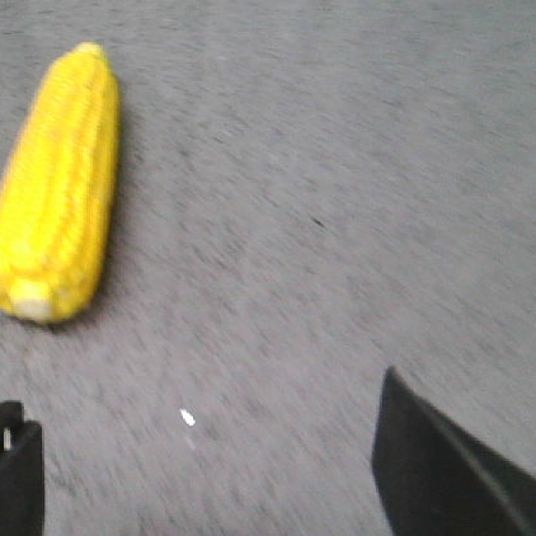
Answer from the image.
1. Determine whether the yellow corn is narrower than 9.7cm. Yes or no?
yes
